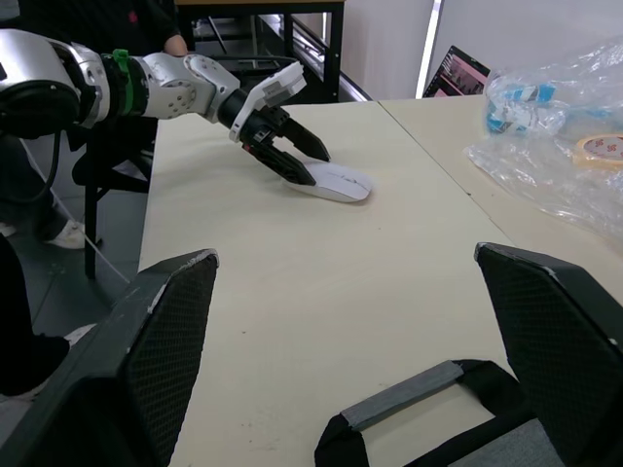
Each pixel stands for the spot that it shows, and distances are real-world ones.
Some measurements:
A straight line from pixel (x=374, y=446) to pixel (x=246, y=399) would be 9 centimetres long.
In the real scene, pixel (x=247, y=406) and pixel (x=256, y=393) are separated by 1 centimetre, point to point.
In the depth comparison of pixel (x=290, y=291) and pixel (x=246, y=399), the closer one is pixel (x=246, y=399).
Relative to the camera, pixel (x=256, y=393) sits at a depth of 27 centimetres.
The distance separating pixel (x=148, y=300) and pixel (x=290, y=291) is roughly 28 centimetres.
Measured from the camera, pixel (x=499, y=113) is 62 centimetres away.
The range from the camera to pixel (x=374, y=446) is 25 centimetres.
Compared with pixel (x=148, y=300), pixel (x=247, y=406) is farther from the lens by 20 centimetres.
